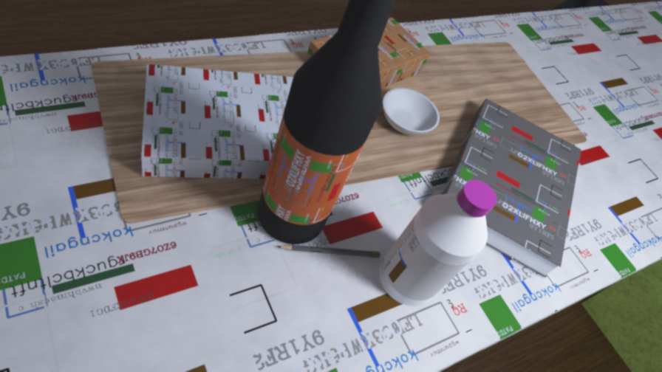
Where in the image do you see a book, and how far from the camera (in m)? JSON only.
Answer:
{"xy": [210, 122], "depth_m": 0.549}

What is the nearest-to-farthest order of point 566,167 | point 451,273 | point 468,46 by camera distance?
point 451,273
point 566,167
point 468,46

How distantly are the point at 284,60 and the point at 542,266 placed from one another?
16.87 inches

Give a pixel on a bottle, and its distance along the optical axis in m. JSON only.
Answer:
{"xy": [437, 243], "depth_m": 0.437}

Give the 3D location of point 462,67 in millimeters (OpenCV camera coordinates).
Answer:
(212, -191, 802)

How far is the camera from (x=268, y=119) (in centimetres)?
57.4

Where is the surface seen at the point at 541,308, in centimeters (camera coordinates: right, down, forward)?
(24.0, 13.9, 56.7)

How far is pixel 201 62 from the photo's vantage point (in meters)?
0.649

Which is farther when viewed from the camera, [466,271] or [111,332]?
[466,271]

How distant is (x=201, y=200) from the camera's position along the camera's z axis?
528mm

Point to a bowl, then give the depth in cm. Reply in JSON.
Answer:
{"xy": [410, 111], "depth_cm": 69.6}

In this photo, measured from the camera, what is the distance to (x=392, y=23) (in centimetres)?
75.0

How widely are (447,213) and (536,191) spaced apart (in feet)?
0.840

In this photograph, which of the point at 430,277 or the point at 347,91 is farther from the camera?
the point at 430,277

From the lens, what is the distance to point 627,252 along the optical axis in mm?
656

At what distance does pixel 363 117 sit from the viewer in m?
0.386

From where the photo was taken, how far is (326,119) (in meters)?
0.380

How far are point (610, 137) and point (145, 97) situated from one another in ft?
2.302

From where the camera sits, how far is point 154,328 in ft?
1.448

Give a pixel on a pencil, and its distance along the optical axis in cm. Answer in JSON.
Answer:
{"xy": [332, 250], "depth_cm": 52.9}

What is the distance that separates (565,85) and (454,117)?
0.273m
